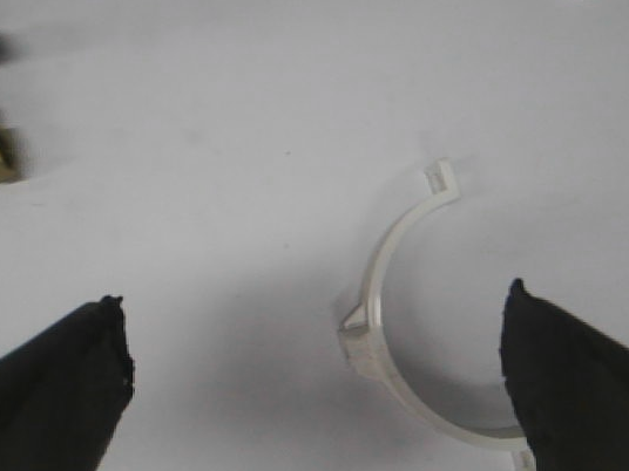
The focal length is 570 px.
Input: How far is the spot at pixel (531, 129) from me, looking through this camera?
Output: 0.304 m
Input: Report the depth value at the spot at pixel (387, 136).
Output: 0.294 m
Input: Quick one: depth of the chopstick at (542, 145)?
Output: No chopstick in view
